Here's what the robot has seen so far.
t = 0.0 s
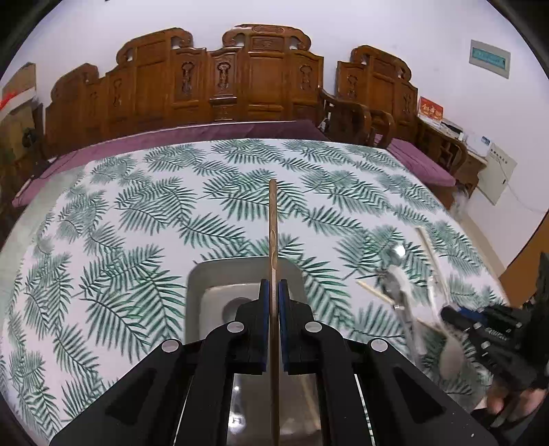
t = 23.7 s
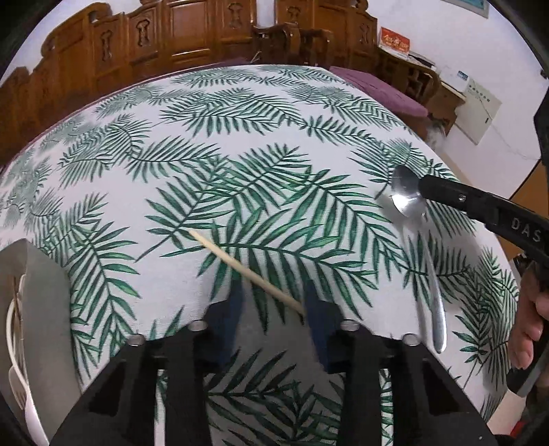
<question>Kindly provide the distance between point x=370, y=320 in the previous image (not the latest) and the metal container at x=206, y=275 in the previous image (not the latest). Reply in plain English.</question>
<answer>Roughly 0.213 metres in a straight line.</answer>
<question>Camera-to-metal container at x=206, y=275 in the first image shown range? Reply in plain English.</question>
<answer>Estimated at 0.229 metres.</answer>
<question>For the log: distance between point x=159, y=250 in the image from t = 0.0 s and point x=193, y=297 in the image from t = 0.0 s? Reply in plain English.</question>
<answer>Close to 0.127 metres.</answer>
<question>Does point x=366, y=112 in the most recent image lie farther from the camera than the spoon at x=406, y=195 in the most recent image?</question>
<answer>yep</answer>
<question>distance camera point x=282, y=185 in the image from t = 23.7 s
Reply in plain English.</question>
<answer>It's 0.181 metres away.</answer>
